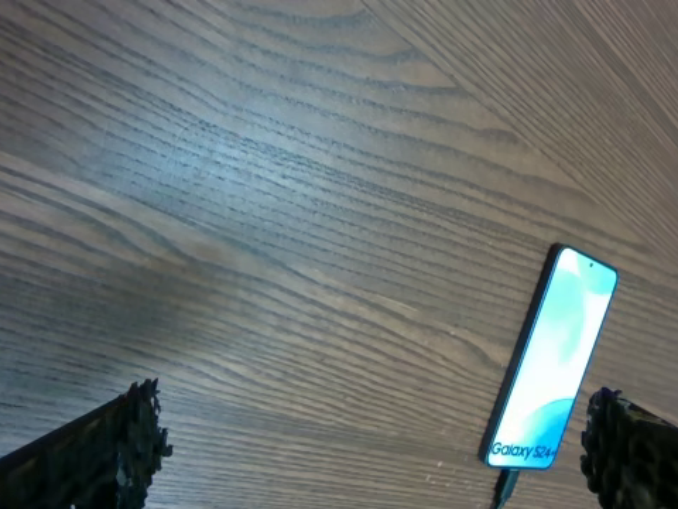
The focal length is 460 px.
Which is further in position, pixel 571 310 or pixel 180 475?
pixel 571 310

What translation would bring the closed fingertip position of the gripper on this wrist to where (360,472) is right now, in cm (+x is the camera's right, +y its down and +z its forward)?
(0.5, 8.9, 16.3)

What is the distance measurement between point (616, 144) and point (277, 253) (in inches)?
10.10

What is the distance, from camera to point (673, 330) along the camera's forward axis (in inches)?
15.46

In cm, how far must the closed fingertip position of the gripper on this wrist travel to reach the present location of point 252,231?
12.8

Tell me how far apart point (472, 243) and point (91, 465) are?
0.225 m

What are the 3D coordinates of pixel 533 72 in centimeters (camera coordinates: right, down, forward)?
(11.5, -10.8, 26.3)

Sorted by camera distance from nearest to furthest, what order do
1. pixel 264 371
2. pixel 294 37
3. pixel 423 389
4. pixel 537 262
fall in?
pixel 294 37
pixel 264 371
pixel 423 389
pixel 537 262

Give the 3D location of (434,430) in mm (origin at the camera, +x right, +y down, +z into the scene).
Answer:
(59, 108, 277)

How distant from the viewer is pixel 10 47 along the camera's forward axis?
160 mm

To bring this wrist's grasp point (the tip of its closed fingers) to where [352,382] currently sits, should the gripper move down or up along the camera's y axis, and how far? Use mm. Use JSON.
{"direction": "down", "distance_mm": 34}

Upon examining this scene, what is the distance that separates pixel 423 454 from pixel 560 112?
0.754 ft

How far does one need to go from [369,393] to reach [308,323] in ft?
0.191

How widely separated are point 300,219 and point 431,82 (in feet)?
0.325

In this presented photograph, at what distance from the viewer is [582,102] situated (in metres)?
0.286

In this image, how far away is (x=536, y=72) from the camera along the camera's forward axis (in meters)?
0.263

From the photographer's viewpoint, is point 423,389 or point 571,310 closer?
point 423,389

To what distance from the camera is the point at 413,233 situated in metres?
0.245

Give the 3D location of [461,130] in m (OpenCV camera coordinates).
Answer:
(0.067, -0.068, 0.246)

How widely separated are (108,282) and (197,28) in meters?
0.104

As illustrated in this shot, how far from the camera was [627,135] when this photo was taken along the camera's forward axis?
0.313m

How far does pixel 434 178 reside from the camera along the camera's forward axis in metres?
0.245

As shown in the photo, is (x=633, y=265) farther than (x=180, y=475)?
Yes

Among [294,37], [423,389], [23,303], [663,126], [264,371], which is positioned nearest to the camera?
[23,303]

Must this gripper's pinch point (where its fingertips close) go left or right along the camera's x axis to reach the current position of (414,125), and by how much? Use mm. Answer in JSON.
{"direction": "right", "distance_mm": 32}

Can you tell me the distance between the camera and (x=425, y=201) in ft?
0.802

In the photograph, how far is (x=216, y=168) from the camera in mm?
195
